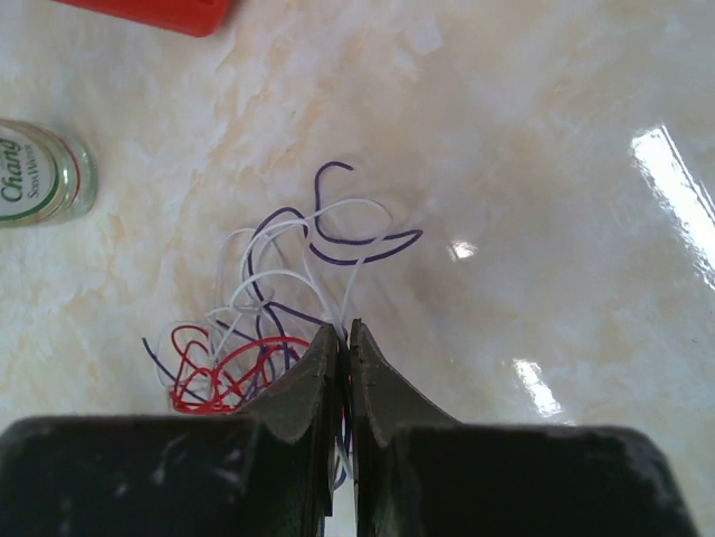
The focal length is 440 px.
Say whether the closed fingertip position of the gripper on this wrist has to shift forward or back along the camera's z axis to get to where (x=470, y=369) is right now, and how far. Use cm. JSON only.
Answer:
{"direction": "forward", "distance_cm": 4.7}

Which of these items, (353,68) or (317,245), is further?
(317,245)

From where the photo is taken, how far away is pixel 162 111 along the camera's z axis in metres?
0.249

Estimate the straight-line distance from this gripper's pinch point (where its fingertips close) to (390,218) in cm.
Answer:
7.1

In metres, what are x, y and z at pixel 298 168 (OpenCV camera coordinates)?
(-0.029, -0.051, 0.217)

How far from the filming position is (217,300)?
9.98 inches

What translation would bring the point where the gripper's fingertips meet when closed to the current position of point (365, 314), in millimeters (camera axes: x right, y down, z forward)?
(8, 1, 65)

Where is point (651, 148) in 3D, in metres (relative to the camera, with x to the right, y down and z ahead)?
(0.105, -0.044, 0.154)

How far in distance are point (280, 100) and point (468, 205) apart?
0.106 meters

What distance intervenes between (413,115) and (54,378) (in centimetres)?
33.8

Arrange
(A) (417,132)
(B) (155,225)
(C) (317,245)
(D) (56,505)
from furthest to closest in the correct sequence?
(B) (155,225), (C) (317,245), (A) (417,132), (D) (56,505)

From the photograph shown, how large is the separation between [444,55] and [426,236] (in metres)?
0.075

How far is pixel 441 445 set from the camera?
32mm

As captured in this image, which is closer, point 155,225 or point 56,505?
point 56,505

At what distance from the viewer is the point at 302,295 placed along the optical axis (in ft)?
0.748

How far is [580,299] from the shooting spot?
0.172 m

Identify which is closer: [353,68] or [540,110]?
[540,110]

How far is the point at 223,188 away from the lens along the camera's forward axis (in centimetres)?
23.9

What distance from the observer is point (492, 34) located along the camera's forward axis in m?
0.171

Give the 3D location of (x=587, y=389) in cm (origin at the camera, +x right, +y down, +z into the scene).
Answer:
(9.3, 4.8, 17.6)

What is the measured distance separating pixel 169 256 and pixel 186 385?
82 mm

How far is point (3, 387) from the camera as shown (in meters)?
0.374

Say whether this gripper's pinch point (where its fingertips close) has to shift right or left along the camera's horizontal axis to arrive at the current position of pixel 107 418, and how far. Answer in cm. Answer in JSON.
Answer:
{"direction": "left", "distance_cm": 1.6}

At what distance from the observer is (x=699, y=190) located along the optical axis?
151 millimetres

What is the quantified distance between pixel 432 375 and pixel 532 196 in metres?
0.091

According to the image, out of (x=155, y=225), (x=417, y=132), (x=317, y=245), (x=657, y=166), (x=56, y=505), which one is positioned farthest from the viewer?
(x=155, y=225)

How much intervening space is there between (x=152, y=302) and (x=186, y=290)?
0.032 metres
